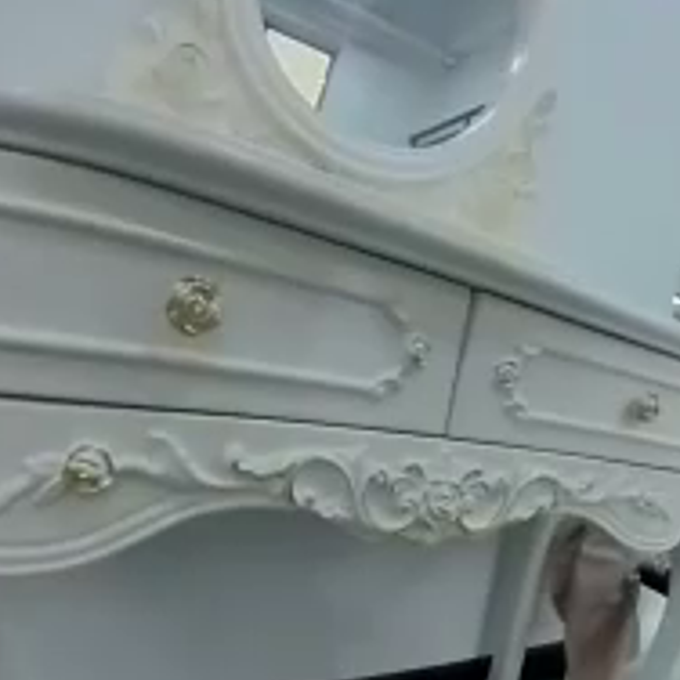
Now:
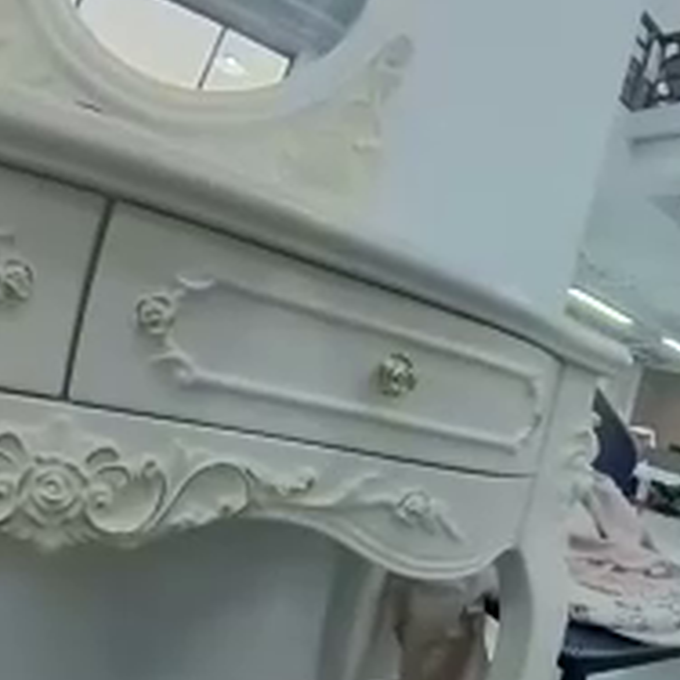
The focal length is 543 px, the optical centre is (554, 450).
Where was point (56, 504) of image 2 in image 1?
[445, 512]
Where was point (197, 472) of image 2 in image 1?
[526, 482]
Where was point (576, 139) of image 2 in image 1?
[679, 167]
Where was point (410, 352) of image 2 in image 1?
[649, 388]
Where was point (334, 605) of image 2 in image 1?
[500, 580]
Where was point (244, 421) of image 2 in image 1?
[552, 444]
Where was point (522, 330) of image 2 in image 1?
out of view
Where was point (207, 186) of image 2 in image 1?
[543, 282]
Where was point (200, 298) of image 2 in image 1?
[532, 360]
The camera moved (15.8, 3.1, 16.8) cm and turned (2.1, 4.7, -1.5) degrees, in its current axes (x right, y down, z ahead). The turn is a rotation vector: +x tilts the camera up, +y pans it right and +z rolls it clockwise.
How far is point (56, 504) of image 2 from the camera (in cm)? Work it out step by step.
Match in image 1: (445, 512)
Lens distortion: too large to triangulate
Estimated depth ≈ 24.4 cm
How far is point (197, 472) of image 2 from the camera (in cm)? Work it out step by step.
Match in image 1: (526, 482)
Lens distortion: too large to triangulate
Estimated depth ≈ 30.7 cm
